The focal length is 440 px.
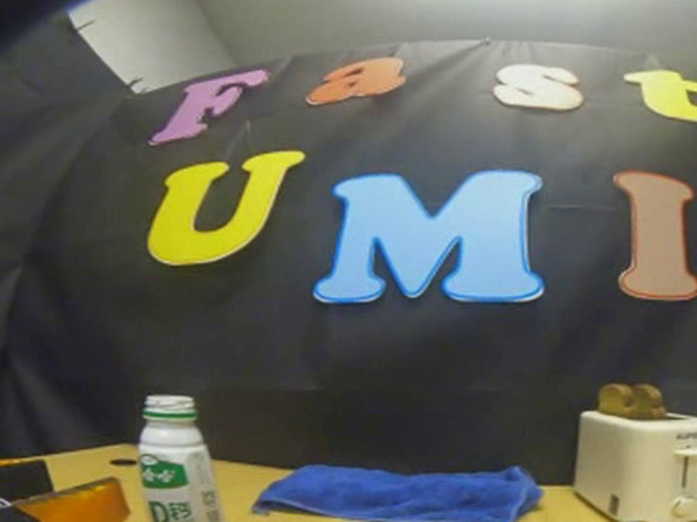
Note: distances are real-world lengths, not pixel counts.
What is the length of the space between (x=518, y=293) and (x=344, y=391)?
0.324 m

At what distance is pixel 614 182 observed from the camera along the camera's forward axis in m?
0.662

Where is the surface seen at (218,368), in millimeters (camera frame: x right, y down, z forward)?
(-251, 202, 761)

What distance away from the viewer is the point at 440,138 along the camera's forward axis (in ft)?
2.620

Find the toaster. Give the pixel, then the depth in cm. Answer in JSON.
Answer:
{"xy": [647, 465], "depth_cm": 30.3}

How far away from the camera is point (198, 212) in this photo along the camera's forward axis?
34.20 inches

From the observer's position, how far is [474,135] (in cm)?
77.9

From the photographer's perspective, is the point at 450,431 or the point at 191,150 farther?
the point at 191,150

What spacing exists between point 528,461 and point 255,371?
1.612 feet

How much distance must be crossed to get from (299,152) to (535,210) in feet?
1.621

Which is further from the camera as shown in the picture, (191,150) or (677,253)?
(191,150)

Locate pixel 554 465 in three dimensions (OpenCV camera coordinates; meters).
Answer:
(0.299, 0.337, 0.519)

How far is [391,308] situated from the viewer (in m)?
0.684

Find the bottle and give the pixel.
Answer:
(183, 494)

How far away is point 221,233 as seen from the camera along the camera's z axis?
0.856m

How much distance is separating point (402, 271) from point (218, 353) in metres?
0.379

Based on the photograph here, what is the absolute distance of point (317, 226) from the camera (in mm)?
796

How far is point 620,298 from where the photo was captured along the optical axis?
0.585m
